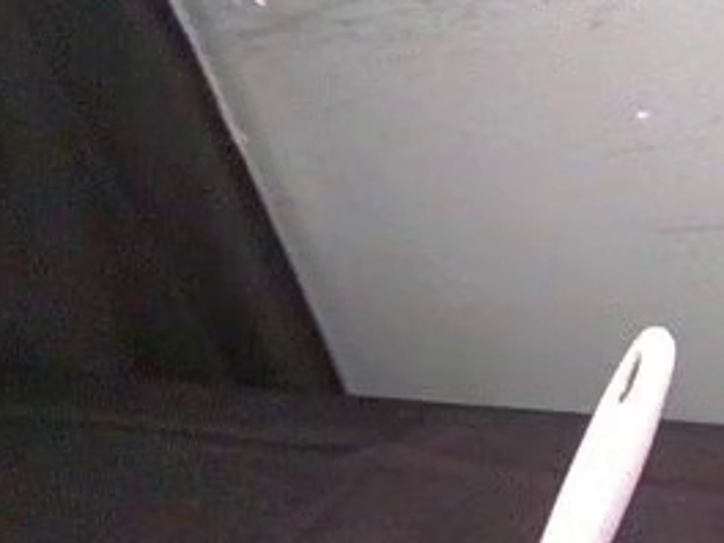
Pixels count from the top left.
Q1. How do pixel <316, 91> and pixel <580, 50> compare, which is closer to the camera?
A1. The closer one is pixel <580, 50>.

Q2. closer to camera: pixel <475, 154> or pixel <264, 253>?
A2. Pixel <475, 154> is in front.

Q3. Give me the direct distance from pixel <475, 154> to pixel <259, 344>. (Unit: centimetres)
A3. Estimated: 31.7 cm.

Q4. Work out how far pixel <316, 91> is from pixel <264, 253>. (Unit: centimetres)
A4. That's roughly 17.1 cm.

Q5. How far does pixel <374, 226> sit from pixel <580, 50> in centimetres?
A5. Looks like 29.0 cm.

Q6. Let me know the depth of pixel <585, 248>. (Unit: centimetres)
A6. Roughly 84.6 cm.

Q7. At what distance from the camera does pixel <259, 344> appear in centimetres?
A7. The depth is 106.1 cm.

